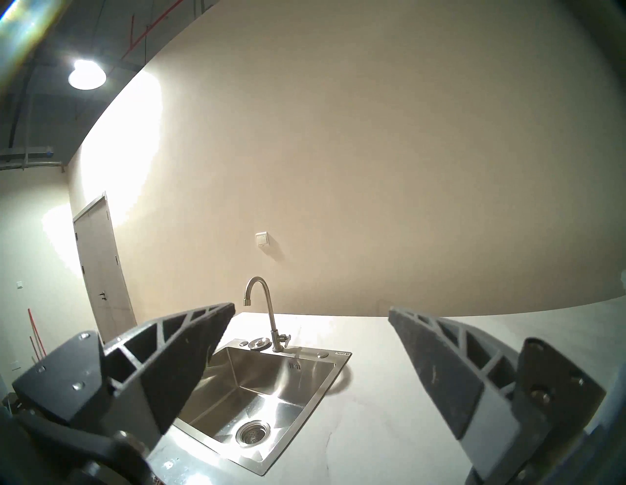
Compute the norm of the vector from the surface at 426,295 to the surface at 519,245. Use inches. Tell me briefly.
Going straight from the surface at 426,295 to the surface at 519,245 covers 17.6 in.
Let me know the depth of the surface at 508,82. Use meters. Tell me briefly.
Seen from the camera, the surface at 508,82 lies at a depth of 0.782 m.
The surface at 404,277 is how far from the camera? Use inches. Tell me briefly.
From where the picture was taken, the surface at 404,277 is about 43.1 in away.
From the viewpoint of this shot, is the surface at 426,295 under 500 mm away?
nope
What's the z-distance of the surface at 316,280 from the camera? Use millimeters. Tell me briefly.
The surface at 316,280 is at a depth of 1287 mm.
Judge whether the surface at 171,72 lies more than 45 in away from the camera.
yep
